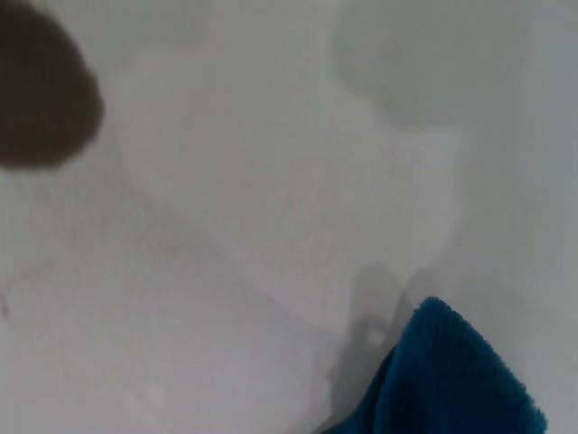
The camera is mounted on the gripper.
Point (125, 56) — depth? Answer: 8.4 in or so.
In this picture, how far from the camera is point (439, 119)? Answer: The depth is 8.9 in.
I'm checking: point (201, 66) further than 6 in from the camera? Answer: Yep
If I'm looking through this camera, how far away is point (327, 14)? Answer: Around 8.6 in.
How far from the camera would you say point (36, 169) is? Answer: Its depth is about 8.4 in.
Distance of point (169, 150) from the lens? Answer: Estimated at 8.5 in.
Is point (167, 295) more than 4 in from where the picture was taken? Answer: Yep
